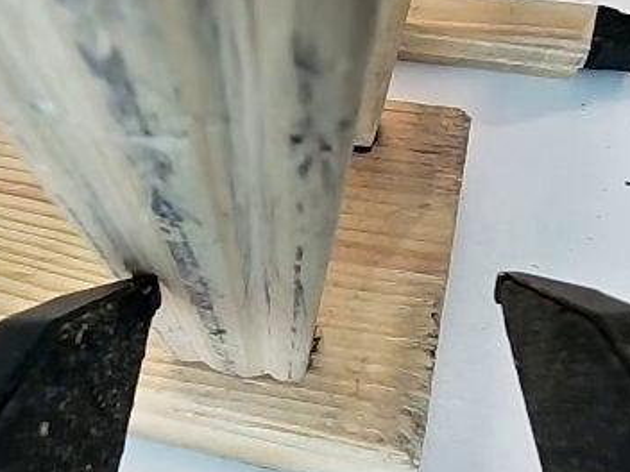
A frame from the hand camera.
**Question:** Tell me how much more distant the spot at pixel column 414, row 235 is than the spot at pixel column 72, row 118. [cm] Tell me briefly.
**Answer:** By about 9.9cm.

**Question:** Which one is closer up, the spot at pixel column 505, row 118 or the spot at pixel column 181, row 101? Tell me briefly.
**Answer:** It looks like the spot at pixel column 181, row 101 is nearer.

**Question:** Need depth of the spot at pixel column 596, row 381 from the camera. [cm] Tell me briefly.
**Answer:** The spot at pixel column 596, row 381 sits about 6.8cm away.

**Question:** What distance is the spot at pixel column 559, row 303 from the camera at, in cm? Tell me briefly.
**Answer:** Roughly 7.8cm from the viewpoint.

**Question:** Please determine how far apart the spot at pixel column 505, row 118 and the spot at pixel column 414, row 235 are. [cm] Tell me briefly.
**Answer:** It comes to 11.2cm.

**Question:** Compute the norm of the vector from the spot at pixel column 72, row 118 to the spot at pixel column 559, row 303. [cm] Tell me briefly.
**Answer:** About 7.1cm apart.

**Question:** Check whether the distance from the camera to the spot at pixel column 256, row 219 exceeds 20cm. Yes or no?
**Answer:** no

